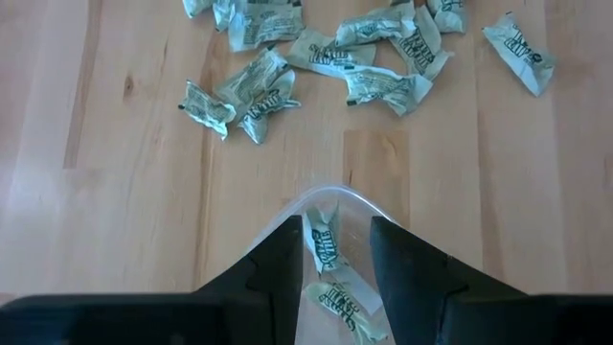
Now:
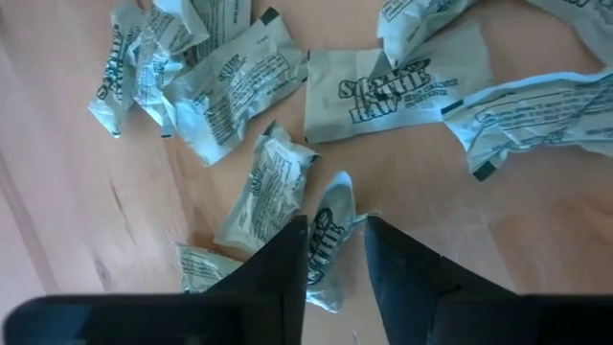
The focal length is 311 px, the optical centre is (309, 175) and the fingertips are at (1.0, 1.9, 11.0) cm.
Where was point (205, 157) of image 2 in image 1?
[233, 46]
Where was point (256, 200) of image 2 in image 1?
[246, 76]
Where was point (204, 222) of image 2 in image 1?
[210, 79]
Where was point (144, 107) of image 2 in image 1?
[214, 11]
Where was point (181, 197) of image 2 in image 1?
[204, 64]
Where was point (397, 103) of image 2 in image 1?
[330, 61]
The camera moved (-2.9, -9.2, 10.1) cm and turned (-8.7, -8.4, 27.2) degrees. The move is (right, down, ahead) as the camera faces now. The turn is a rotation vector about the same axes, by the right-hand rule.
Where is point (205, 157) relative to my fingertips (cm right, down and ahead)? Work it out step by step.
In image 1: (233, 46)
Lens distortion: small
With the camera's turn undone = (233, 46) rotated by (8.7, 8.4, -27.2) degrees = (212, 36)
Disparity in y = 36 - 157 = -121 px
Pixels from centre = 36 - 175 = -139 px
Depth = (focal length * move down - pixels from centre * move ahead) / disparity = (311 * (-9.2) - (-139) * 10.1) / (-121) = (-2861.2 - (-1403.9)) / (-121) = -1457.3 / (-121) = 12.0 cm
Right of the camera = (x - centre x) * depth / focal length = (205 - 309) * 12.0 / 311 = -4.0 cm
Down from the camera = (y - centre y) * depth / focal length = (157 - 175) * 12.0 / 311 = -0.7 cm
From the fingertips = (right, down, depth) - fingertips = (-4.0, -0.7, 12.0) - (1.0, 1.9, 11.0) = (-5.0, -2.6, 1.0) cm
Would the fingertips close on that exact spot? no
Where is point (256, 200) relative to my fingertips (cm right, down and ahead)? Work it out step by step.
In image 1: (246, 76)
Lens distortion: small
With the camera's turn undone = (246, 76) rotated by (8.7, 8.4, -27.2) degrees = (239, 58)
Disparity in y = 58 - 200 = -142 px
Pixels from centre = 58 - 175 = -117 px
Depth = (focal length * move down - pixels from centre * move ahead) / disparity = (311 * (-9.2) - (-117) * 10.1) / (-142) = (-2861.2 - (-1181.7)) / (-142) = -1679.5 / (-142) = 11.8 cm
Right of the camera = (x - centre x) * depth / focal length = (256 - 309) * 11.8 / 311 = -2.0 cm
Down from the camera = (y - centre y) * depth / focal length = (200 - 175) * 11.8 / 311 = 0.9 cm
From the fingertips = (right, down, depth) - fingertips = (-2.0, 0.9, 11.8) - (1.0, 1.9, 11.0) = (-3.0, -1.0, 0.8) cm
Would the fingertips close on that exact spot? maybe
